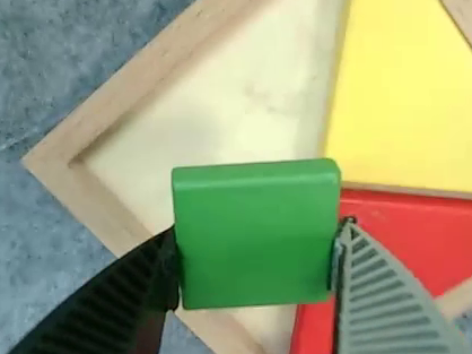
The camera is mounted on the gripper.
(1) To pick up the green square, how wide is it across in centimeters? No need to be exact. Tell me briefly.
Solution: 4 cm or so.
